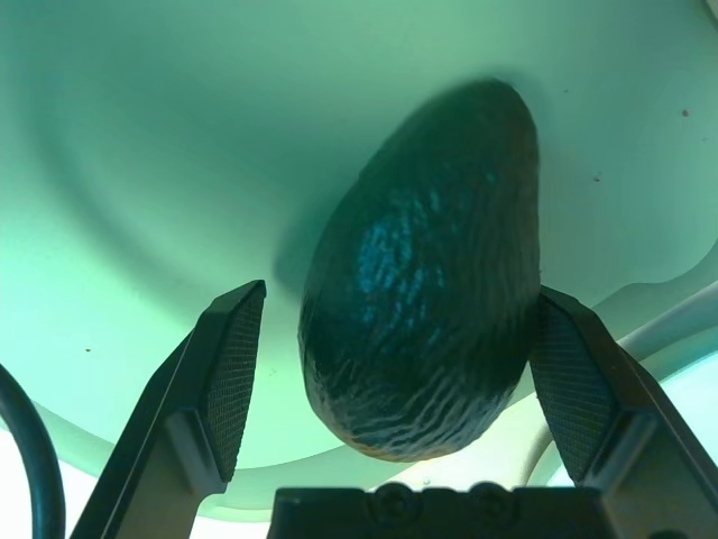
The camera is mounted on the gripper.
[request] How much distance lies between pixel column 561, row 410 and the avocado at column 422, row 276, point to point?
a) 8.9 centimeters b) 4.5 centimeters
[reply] b) 4.5 centimeters
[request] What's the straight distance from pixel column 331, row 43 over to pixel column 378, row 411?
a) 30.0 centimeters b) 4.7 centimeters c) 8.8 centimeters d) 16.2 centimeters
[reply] c) 8.8 centimeters
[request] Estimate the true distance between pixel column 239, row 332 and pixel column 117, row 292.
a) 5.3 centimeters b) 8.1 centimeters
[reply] a) 5.3 centimeters
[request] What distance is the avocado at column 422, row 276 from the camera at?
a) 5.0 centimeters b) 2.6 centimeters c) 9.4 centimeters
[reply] c) 9.4 centimeters
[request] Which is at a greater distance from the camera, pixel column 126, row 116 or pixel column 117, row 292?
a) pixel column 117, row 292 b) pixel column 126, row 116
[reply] a) pixel column 117, row 292
